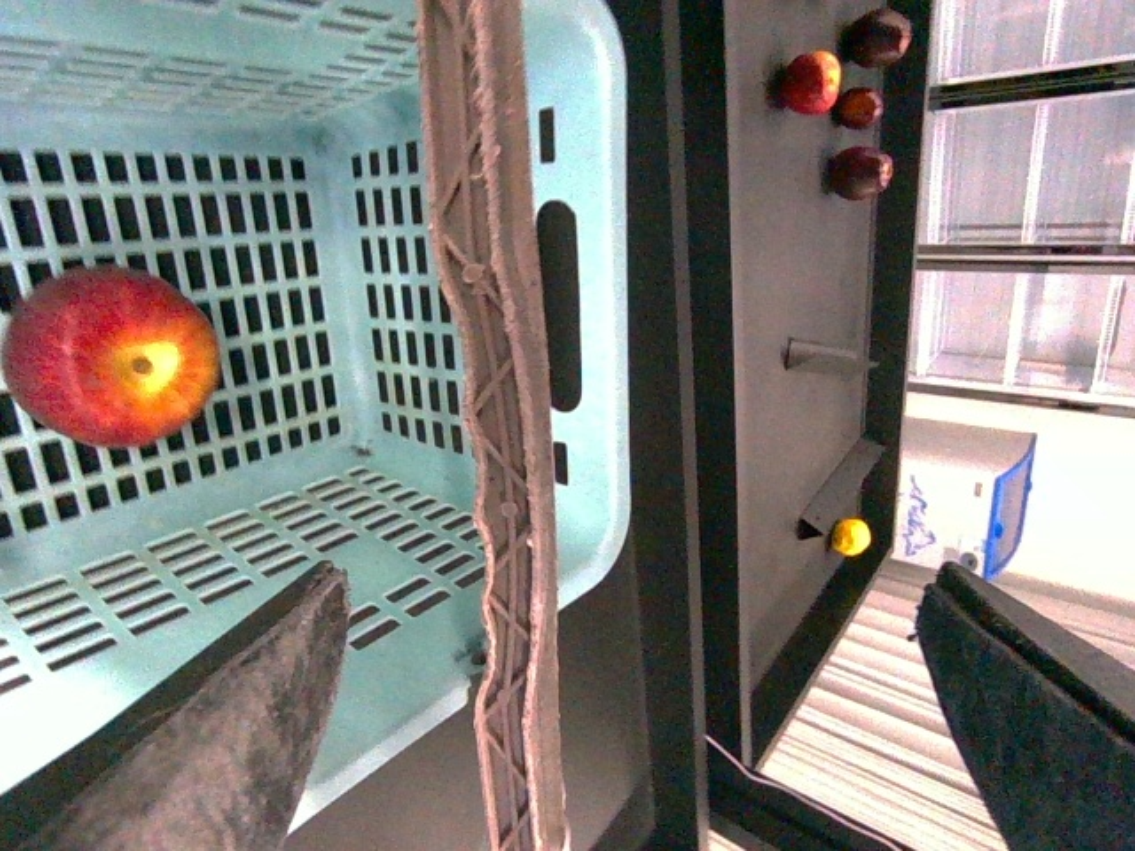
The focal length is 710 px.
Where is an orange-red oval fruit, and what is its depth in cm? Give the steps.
Position in the image: (112, 355)
Endpoints: (110, 268), (110, 445)
Size in the image = 445 - 268 = 177 px
Physical size ≈ 7.8 cm
Depth = focal length · physical size / size in the image = 710 · 7.8 / 177 = 31.3 cm
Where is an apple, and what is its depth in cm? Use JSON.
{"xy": [857, 110], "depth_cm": 105.9}
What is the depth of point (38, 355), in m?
0.29
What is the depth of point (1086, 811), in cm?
7.3
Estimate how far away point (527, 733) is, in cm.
15.7
